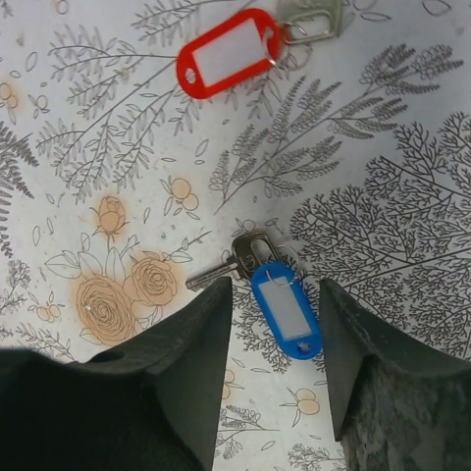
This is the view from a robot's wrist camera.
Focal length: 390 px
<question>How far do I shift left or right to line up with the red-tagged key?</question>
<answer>0.018 meters left</answer>
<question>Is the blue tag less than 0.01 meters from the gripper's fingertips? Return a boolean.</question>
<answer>false</answer>
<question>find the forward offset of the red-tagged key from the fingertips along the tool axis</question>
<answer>0.069 meters</answer>
